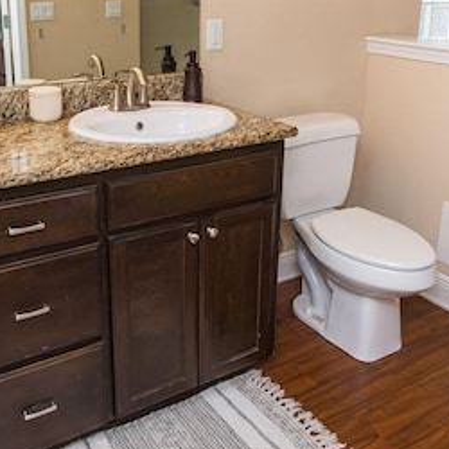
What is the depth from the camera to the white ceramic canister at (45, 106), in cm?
185.4
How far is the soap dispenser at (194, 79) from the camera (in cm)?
211.7
